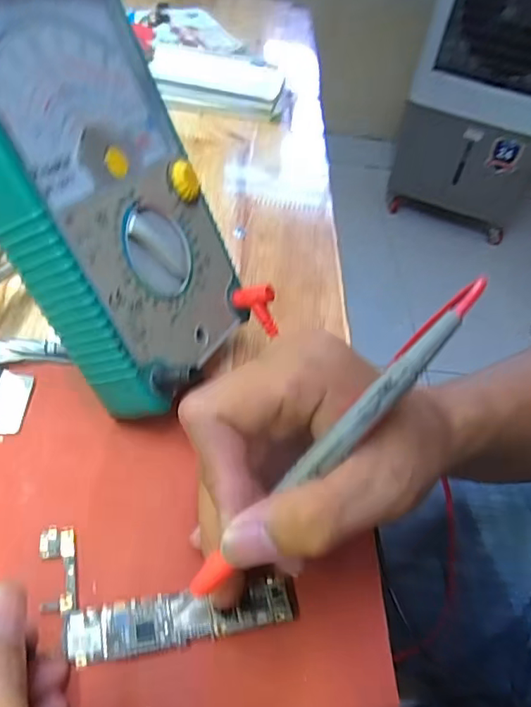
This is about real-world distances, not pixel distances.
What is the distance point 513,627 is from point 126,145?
15.92 inches

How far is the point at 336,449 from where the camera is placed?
6.66 inches

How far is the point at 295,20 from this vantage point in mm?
914

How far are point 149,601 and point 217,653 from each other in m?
0.032

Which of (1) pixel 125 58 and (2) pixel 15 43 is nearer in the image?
(2) pixel 15 43

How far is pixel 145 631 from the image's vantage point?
7.01 inches

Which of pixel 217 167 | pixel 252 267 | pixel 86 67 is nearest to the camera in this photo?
pixel 86 67

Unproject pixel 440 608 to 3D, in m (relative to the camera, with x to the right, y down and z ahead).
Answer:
(0.130, 0.193, 0.363)

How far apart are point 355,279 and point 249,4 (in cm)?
124.3

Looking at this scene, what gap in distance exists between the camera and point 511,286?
2107 mm

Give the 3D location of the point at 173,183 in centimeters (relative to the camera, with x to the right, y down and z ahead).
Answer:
(-4.4, -7.6, 26.2)

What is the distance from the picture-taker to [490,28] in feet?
5.503

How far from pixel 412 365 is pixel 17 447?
0.178 meters

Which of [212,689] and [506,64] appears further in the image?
[506,64]

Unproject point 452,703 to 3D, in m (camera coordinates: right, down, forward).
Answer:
(0.158, 0.297, 0.400)

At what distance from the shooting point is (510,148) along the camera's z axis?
5.863 feet

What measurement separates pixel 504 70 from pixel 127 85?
1780 mm

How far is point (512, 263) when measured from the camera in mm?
2094

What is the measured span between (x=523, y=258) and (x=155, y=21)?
179.9 cm

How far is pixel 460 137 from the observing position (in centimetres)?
179.9

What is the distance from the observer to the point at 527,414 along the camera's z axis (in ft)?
0.854

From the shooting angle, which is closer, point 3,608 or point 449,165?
point 3,608

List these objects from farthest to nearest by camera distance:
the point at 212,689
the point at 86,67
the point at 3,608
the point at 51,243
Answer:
the point at 86,67, the point at 51,243, the point at 212,689, the point at 3,608
